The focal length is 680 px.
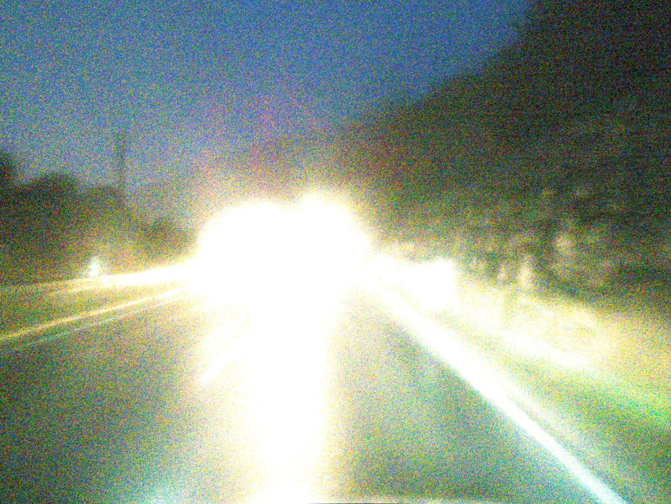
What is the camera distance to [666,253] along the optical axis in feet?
21.8

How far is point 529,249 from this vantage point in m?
11.3

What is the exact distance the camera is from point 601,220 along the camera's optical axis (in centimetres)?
826

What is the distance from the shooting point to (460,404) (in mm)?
6863

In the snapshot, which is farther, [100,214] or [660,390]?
[100,214]

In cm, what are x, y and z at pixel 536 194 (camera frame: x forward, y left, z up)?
(1110, -333, 91)

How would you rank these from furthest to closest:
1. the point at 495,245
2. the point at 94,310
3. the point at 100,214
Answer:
the point at 100,214
the point at 94,310
the point at 495,245

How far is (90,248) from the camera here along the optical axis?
57.7 feet

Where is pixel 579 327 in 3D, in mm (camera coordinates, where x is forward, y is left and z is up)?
(8710, -3171, -937)

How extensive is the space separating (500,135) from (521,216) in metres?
15.9

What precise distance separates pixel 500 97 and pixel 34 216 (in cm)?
1938

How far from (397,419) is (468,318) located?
23.8 feet

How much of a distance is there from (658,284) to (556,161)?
4.43 metres

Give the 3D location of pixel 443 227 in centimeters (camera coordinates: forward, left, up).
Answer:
(2070, -332, 70)

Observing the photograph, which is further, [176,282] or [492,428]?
[176,282]

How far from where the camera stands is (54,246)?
621 inches

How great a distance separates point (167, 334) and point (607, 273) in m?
7.88

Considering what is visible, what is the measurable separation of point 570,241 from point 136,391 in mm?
5879

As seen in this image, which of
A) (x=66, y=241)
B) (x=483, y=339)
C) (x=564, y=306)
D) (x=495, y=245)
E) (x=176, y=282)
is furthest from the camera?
(x=176, y=282)

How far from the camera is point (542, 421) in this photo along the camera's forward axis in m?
6.33

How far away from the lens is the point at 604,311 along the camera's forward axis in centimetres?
780

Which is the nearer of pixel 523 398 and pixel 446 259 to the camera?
pixel 523 398

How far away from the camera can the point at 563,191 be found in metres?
10.00
